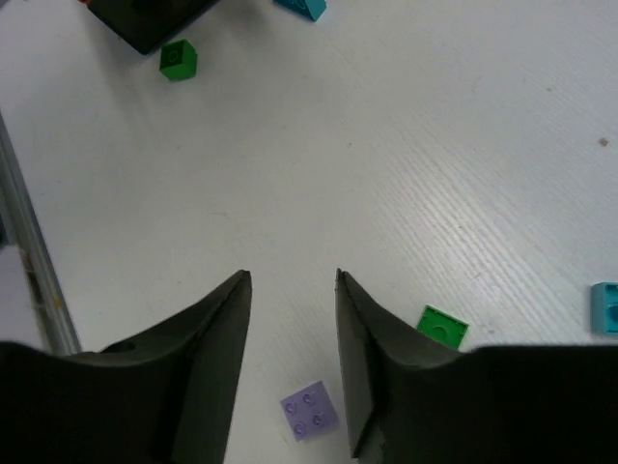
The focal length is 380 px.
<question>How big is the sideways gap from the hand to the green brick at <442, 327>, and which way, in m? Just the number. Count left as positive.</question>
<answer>-0.101</answer>
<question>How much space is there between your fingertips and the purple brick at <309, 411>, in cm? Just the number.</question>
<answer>17.1</answer>
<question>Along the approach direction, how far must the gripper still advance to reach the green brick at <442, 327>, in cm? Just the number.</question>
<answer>4.0</answer>
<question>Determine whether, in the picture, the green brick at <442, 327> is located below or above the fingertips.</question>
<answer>below</answer>
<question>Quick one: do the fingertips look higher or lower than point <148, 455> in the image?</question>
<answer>higher</answer>
